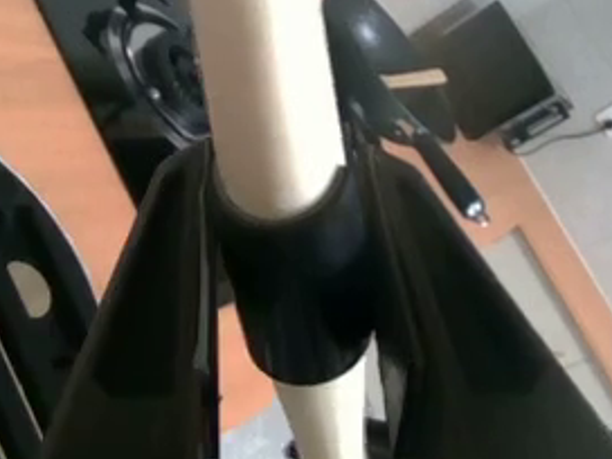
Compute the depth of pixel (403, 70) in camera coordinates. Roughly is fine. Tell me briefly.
From the viewpoint of this photo, pixel (403, 70) is 105cm away.
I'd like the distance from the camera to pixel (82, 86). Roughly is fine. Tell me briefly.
The distance between the lens and pixel (82, 86) is 67cm.
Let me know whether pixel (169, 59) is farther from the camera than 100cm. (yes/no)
no
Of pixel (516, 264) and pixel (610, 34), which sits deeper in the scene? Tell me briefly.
Of pixel (516, 264) and pixel (610, 34), the one sitting further away is pixel (610, 34).
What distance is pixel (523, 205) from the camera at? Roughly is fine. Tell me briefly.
Pixel (523, 205) appears at a camera distance of 195cm.
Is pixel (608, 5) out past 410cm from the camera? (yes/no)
no
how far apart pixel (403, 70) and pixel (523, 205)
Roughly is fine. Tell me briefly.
The real-world distance between pixel (403, 70) and pixel (523, 205) is approximately 101cm.
